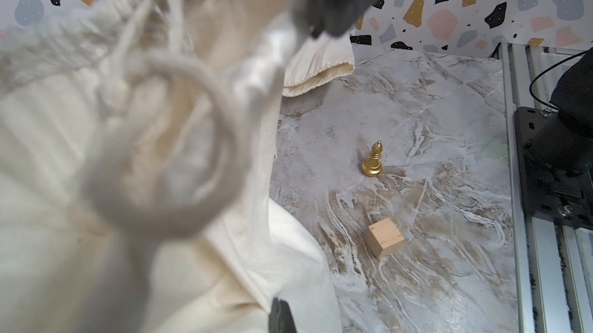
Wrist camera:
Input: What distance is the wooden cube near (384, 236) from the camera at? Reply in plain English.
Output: The wooden cube near (384, 236) sits 0.295 metres from the camera.
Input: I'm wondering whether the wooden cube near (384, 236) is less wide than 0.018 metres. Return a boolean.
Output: false
